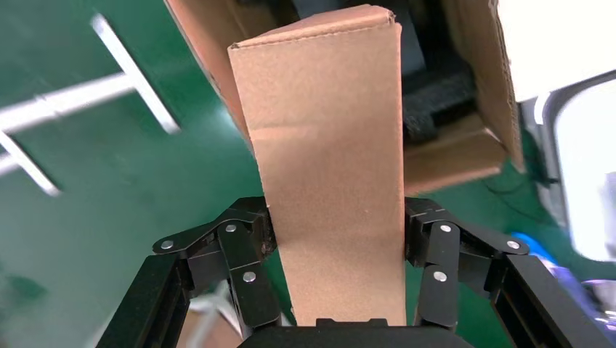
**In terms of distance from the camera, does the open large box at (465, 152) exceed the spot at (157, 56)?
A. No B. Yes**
A. No

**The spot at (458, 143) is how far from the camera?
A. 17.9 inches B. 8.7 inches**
A. 17.9 inches

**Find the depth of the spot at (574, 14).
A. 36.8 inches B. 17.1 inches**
B. 17.1 inches

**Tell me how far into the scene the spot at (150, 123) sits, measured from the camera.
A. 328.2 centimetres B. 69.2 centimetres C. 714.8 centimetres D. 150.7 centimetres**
B. 69.2 centimetres

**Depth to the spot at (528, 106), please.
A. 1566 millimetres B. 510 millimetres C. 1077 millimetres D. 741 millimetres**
B. 510 millimetres

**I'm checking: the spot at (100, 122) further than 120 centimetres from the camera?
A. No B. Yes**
A. No

